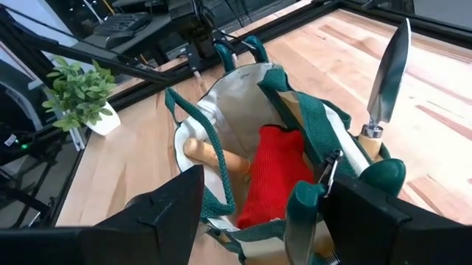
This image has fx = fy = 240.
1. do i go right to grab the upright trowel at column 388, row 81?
yep
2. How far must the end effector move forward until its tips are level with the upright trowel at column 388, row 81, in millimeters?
about 73 mm
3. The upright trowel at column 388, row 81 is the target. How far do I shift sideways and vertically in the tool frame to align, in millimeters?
right by 93 mm, up by 31 mm
